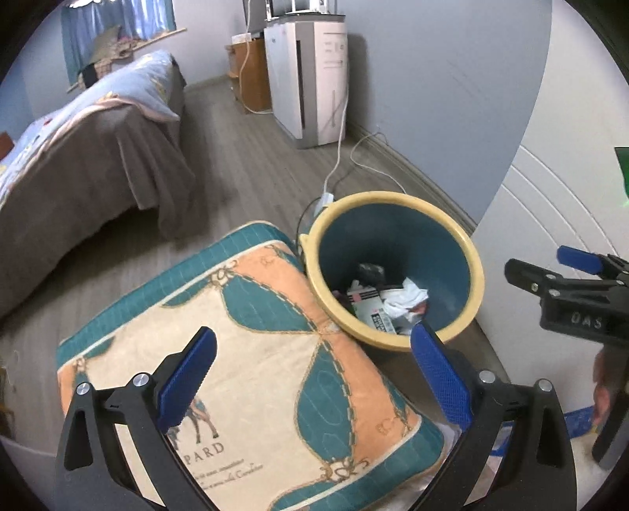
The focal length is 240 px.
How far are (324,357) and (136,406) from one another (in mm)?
230

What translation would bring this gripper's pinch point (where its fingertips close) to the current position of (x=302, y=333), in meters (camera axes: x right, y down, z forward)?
(-0.014, 0.052, 0.147)

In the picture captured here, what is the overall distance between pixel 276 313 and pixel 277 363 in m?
0.064

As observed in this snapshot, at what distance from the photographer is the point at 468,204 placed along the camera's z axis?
598 mm

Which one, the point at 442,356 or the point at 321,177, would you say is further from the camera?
the point at 321,177

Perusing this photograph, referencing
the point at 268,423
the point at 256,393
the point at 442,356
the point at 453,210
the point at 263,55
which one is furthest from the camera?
the point at 263,55

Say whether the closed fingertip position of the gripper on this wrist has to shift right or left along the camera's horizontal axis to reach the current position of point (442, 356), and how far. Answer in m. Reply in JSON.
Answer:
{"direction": "right", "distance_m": 0.049}

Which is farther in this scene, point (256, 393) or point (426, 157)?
point (426, 157)

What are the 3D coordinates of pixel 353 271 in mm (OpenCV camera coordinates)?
(78, 23, 488)

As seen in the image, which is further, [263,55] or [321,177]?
[263,55]

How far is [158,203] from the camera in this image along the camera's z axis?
601mm

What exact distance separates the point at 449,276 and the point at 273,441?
357mm

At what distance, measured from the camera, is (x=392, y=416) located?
0.708ft

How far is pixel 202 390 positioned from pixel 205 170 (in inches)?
36.62

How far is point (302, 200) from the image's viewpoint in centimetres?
77.1

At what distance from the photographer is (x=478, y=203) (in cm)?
56.1

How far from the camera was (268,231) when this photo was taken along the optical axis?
38.3 cm

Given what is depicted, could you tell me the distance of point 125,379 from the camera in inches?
9.45

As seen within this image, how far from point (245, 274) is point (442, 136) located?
2.175 ft

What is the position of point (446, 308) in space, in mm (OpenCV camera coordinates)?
(225, 84, 365)

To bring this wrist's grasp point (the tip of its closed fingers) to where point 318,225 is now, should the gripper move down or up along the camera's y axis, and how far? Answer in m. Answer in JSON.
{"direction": "up", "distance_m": 0.083}

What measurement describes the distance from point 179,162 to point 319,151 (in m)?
0.570

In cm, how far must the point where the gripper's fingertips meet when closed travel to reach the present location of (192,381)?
7.2

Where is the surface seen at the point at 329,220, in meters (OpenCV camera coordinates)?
(0.021, -0.056, 0.347)

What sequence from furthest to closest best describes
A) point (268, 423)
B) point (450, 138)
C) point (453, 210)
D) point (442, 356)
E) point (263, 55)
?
point (263, 55), point (453, 210), point (450, 138), point (268, 423), point (442, 356)

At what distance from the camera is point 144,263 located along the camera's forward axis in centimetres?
64.2

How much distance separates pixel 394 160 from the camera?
831 millimetres
